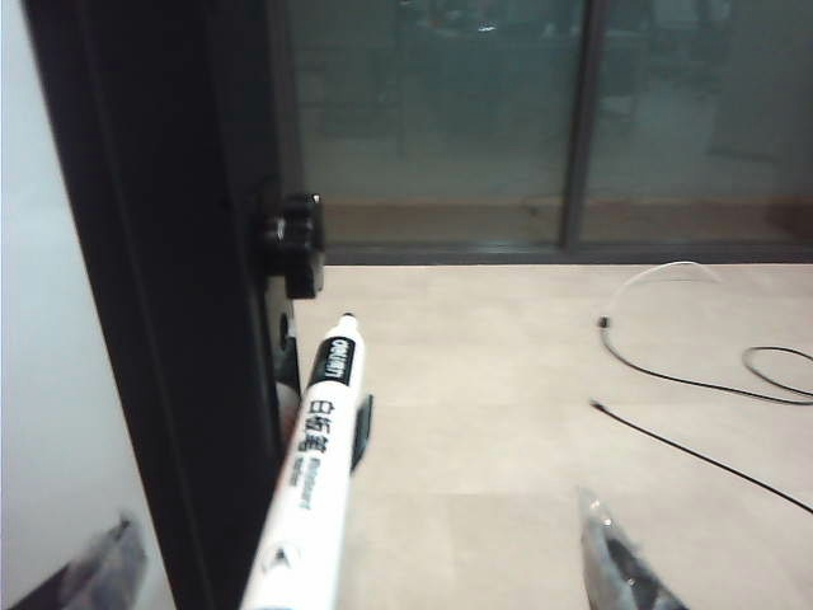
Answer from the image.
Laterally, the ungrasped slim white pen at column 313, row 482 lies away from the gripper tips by 0.5 inches to the left.
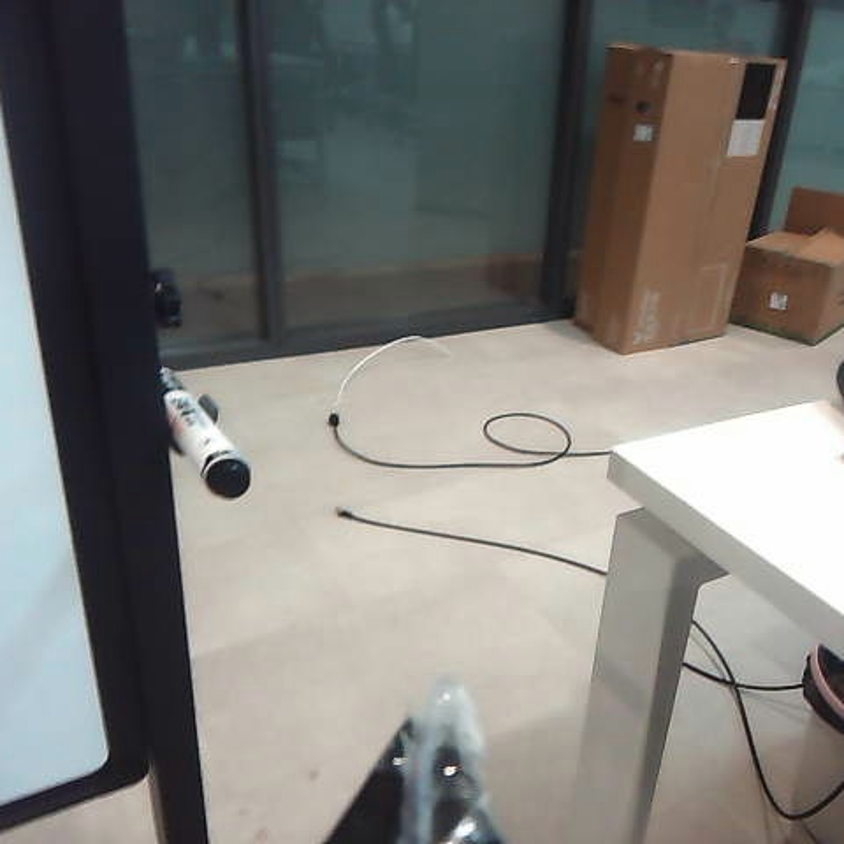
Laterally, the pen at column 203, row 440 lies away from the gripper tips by 3.9 inches to the left.
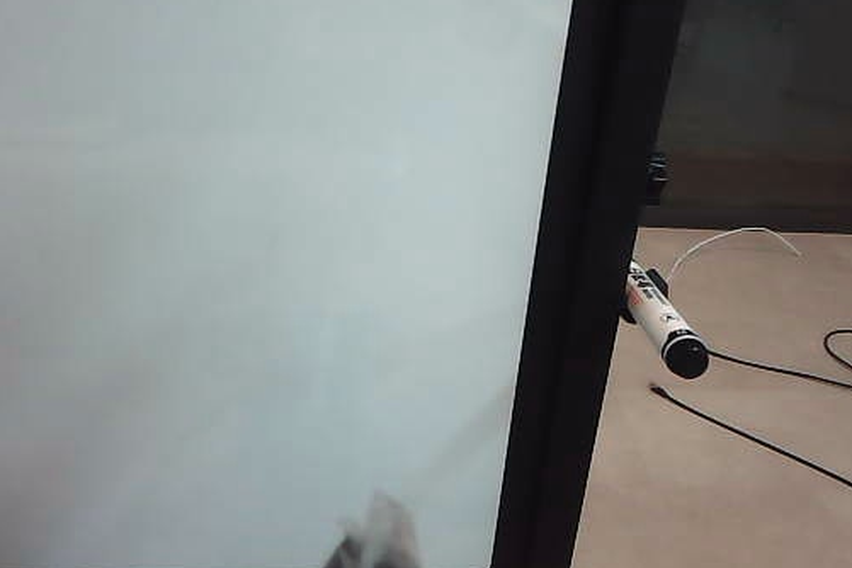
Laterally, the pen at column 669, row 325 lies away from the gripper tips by 3.5 inches to the right.
